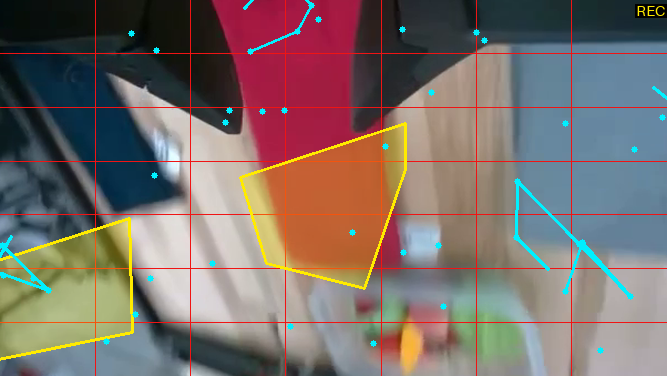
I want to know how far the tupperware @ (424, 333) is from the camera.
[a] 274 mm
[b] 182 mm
a
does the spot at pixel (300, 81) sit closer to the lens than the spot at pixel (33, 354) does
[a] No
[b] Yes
b
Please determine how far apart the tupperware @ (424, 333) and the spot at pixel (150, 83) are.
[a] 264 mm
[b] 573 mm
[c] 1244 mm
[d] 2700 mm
a
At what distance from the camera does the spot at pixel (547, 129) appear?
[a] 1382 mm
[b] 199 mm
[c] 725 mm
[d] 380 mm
b
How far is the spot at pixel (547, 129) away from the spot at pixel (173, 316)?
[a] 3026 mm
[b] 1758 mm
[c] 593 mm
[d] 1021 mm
c
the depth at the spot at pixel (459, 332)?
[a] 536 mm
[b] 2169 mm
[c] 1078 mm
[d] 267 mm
d
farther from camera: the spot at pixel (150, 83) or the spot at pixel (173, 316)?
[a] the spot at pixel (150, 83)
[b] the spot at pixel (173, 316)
b
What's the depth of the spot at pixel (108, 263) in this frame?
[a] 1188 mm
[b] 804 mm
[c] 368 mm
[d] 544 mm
d
